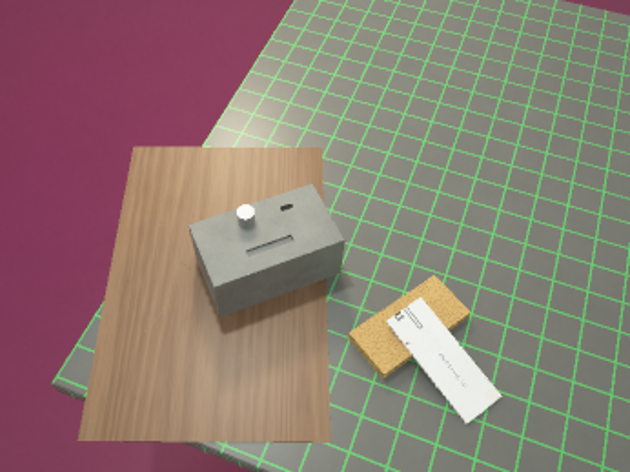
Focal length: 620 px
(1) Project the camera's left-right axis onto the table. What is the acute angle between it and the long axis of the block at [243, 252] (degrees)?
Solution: ~24°
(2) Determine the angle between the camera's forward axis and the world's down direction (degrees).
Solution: ~35°
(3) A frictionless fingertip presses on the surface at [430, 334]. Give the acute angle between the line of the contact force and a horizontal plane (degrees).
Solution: ~81°
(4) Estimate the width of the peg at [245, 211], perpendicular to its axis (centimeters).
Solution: ~2.1 cm
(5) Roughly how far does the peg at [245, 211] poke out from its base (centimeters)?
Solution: ~1.8 cm
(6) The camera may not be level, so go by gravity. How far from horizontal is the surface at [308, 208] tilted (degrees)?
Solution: ~0°
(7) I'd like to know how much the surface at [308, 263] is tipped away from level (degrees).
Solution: ~89°
